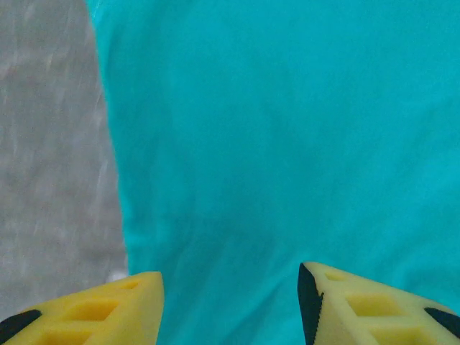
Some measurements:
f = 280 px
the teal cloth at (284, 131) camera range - 5.3 inches
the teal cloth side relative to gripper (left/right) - right
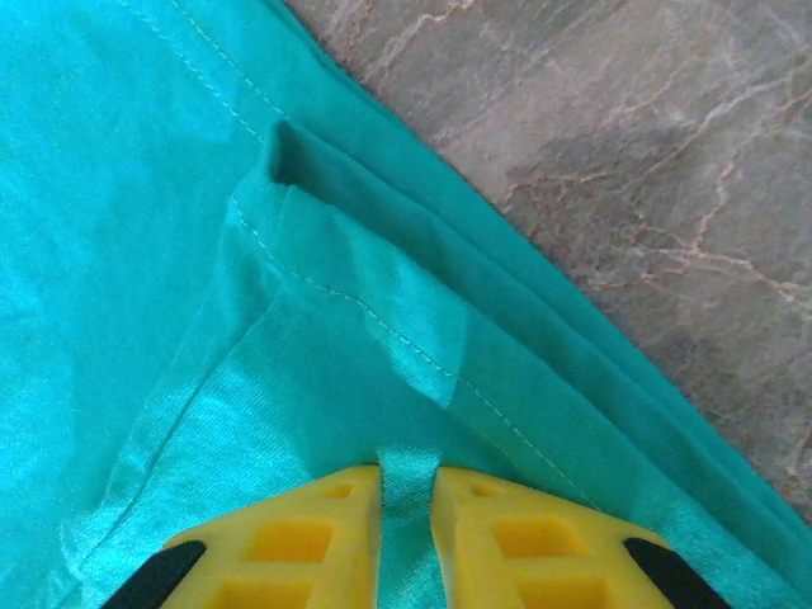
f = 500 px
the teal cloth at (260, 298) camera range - 3.5 inches
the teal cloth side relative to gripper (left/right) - left
